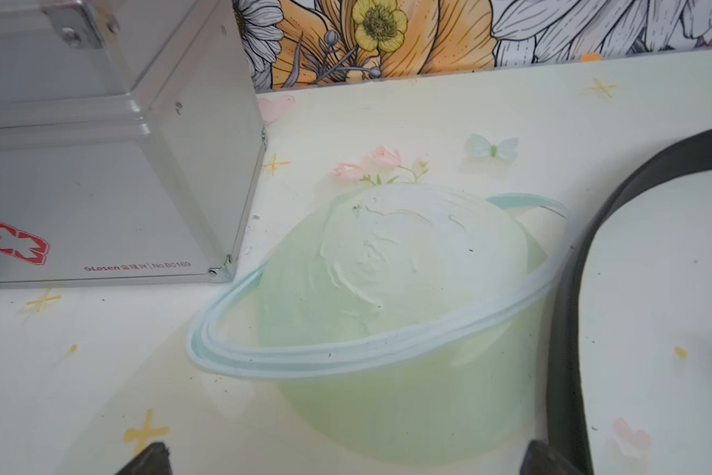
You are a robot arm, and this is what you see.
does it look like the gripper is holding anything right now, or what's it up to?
nothing visible in its grip, just hovering over the table
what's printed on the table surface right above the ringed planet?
pink flowers and a butterfly
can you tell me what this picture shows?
a pale tabletop decorated with a green ringed planet, with a silver-grey case at the left, a dark curved edge at the right and a floral pattern along the top.
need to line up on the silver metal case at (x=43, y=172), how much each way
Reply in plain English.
The horizontal and vertical correction to target the silver metal case at (x=43, y=172) is 0.14 m left and 0.05 m up.
